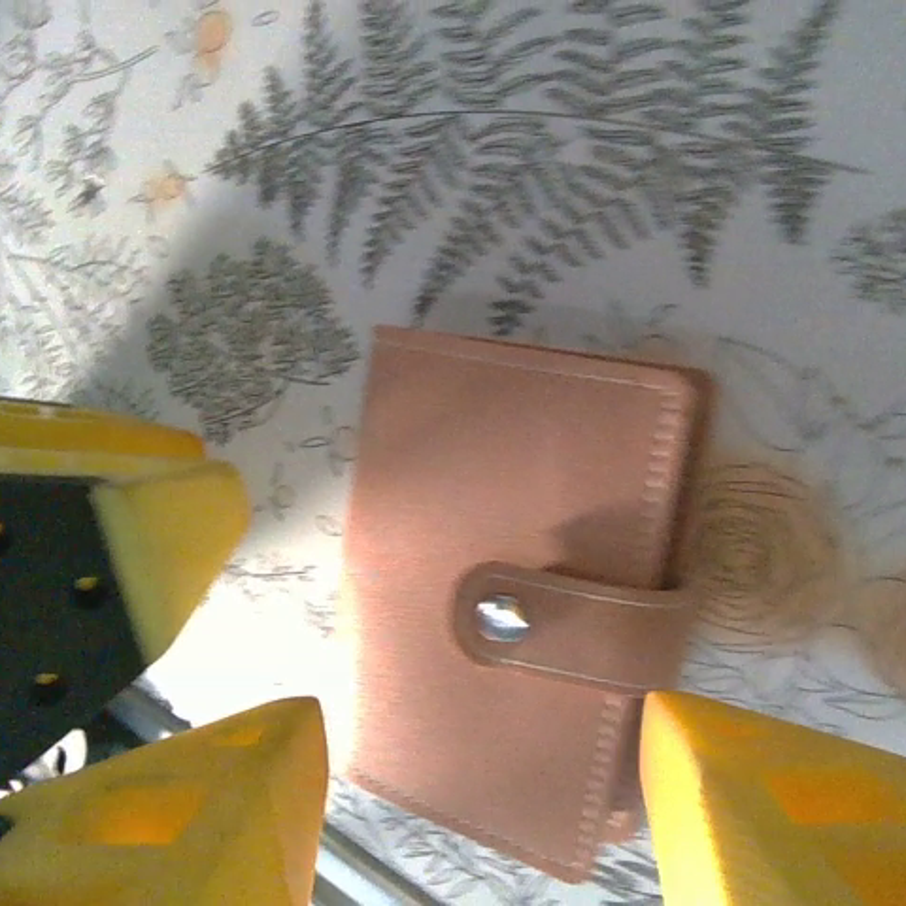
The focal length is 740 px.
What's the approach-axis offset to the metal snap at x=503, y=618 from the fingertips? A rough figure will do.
The fingertips would draw even with the metal snap at x=503, y=618 after a forward move of 5 centimetres.

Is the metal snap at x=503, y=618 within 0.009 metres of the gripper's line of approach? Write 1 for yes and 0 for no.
0

